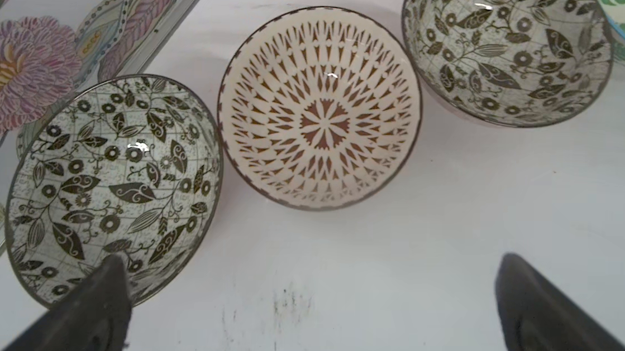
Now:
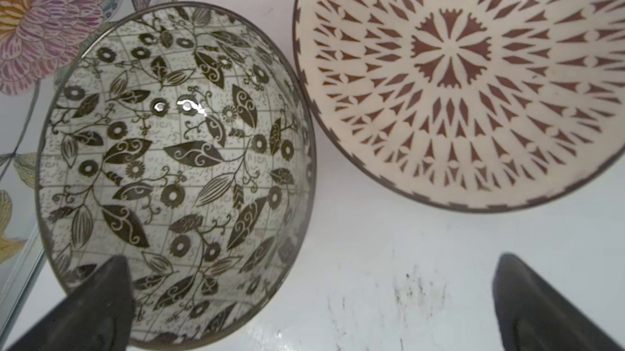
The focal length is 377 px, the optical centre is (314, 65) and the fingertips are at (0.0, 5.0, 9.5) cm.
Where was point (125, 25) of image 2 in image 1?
[103, 86]
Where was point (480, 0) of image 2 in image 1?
[344, 94]
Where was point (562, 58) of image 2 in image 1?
[384, 131]
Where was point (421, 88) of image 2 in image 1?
[303, 148]
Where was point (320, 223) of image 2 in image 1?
[211, 250]
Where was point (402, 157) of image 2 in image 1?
[284, 188]
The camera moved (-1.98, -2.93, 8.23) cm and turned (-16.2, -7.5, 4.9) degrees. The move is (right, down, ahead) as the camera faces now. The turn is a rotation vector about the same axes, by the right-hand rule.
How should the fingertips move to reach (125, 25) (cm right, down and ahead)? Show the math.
Same point in image 1: (103, 86)
Lens distortion: small
With the camera's turn undone = (103, 86) rotated by (16.2, 7.5, -4.9) degrees = (159, -5)
Disparity in x = 159 - 125 = 34 px
Pixels from centre = 159 - 314 = -155 px
Depth = (focal length * move right - pixels from centre * move ahead) / disparity = (377 * (-1.98) - (-155) * 8.23) / 34 = (-746.46 - (-1275.65)) / 34 = 529.19 / 34 = 15.6 cm
Right of the camera = (x - centre x) * depth / focal length = (125 - 314) * 15.6 / 377 = -7.8 cm
Down from the camera = (y - centre y) * depth / focal length = (25 - 65) * 15.6 / 377 = -1.7 cm
Offset = (right, down, depth) - fingertips = (-7.8, -1.7, 15.6) - (0.0, 5.0, 9.5) = (-7.8, -6.7, 6.1) cm
Between the fingers? no
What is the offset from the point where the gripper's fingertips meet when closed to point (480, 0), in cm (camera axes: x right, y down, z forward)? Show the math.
Same point in image 1: (344, 94)
Lens distortion: small
With the camera's turn undone = (344, 94) rotated by (16.2, 7.5, -4.9) degrees = (394, -19)
Disparity in x = 394 - 480 = -86 px
Pixels from centre = 394 - 314 = 80 px
Depth = (focal length * move right - pixels from centre * move ahead) / disparity = (377 * (-1.98) - 80 * 8.23) / (-86) = (-746.46 - 658.4) / (-86) = -1404.86 / (-86) = 16.3 cm
Right of the camera: about 7.2 cm
Down from the camera: about -2.6 cm
Offset = (right, down, depth) - fingertips = (7.2, -2.6, 16.3) - (0.0, 5.0, 9.5) = (7.2, -7.6, 6.8) cm
Between the fingers? no
